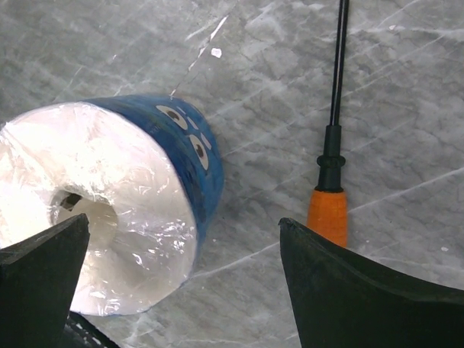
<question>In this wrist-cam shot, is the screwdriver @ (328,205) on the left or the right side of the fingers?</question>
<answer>right</answer>
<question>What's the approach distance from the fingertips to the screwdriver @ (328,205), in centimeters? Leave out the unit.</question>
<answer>4.2</answer>
